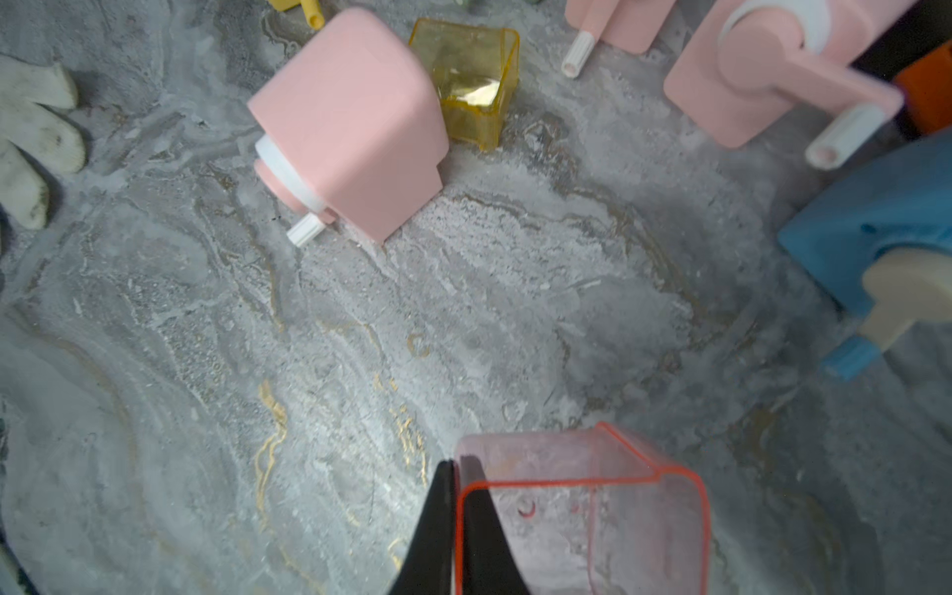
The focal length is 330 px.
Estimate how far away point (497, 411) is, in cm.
18.0
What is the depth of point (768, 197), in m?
0.182
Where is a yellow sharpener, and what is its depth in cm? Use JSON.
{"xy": [467, 56], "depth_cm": 18.8}
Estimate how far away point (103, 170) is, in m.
0.219
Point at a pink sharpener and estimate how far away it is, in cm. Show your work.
Position in the image: (352, 147)
Edges: (280, 199), (424, 70)
Apparent size = sqrt((424 - 280)**2 + (199 - 70)**2) = 193 px
True size ~ 7.4 cm
Depth = focal length * true size / apparent size = 330 * 7.4 / 193 = 12.7 cm
